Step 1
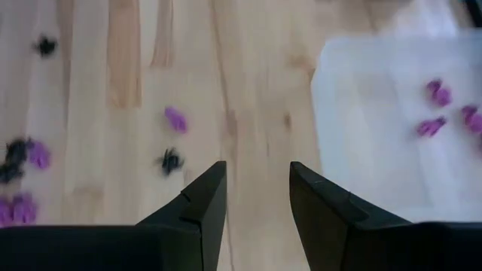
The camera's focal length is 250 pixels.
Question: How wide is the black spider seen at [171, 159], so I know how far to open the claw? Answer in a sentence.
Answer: The black spider seen at [171, 159] is approximately 0.022 m in width.

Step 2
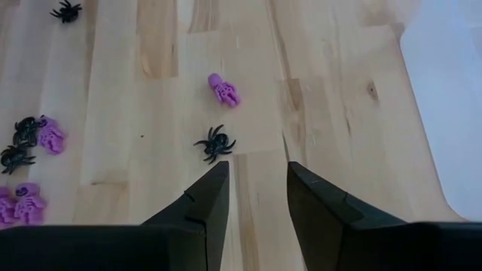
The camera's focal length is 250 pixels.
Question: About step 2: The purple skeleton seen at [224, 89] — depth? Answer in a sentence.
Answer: The estimated depth of the purple skeleton seen at [224, 89] from the camera is 0.211 m.

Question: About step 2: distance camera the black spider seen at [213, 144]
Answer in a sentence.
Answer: From the lens, the black spider seen at [213, 144] is about 0.205 m away.

